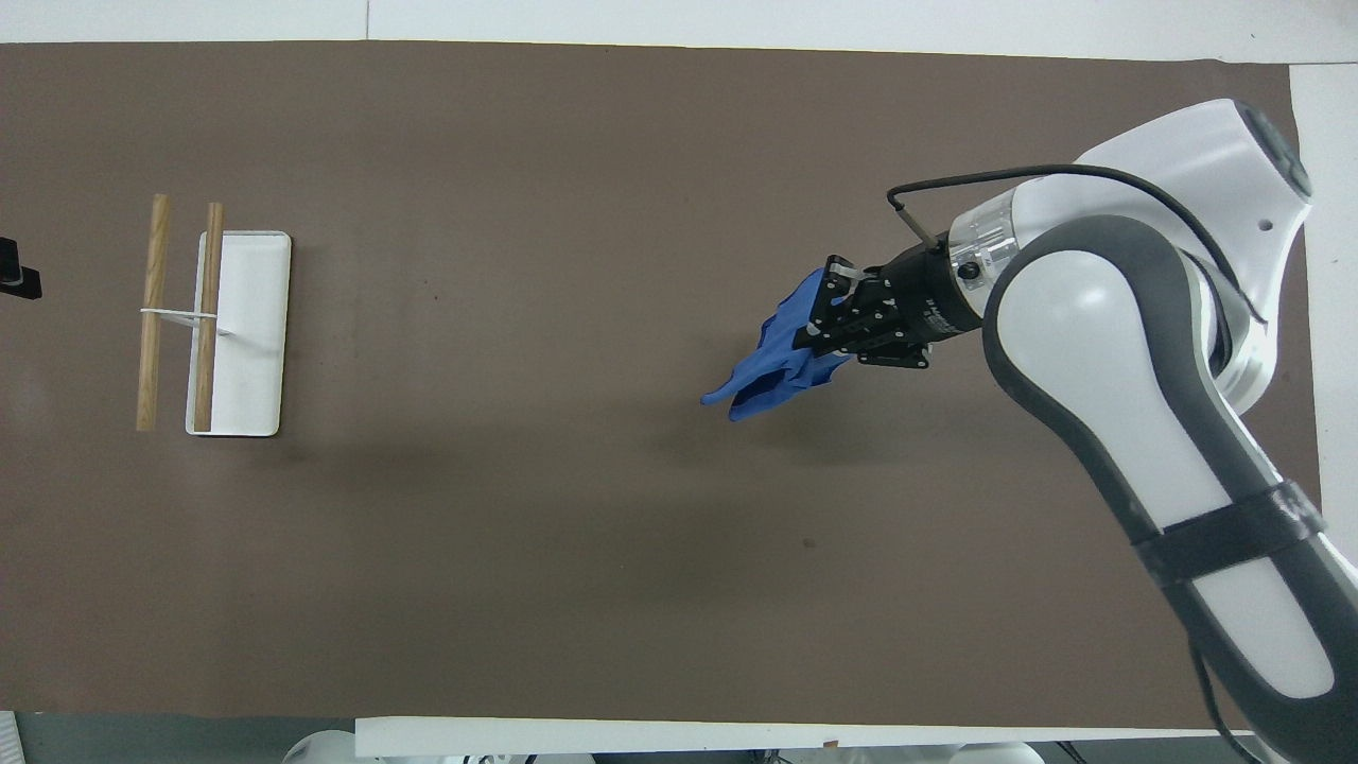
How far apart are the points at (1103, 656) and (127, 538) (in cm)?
113.0
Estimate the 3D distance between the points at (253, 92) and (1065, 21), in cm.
99.6
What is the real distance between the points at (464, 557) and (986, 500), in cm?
60.6
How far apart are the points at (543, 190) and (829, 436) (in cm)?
44.9
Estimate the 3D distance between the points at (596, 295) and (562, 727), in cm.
49.3
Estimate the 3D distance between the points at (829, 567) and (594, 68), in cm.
65.7
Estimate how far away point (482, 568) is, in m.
0.837
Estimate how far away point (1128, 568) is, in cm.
83.9
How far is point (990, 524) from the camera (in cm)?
84.3
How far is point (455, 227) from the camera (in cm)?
87.1
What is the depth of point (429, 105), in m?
0.879
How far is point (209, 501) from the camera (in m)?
0.826
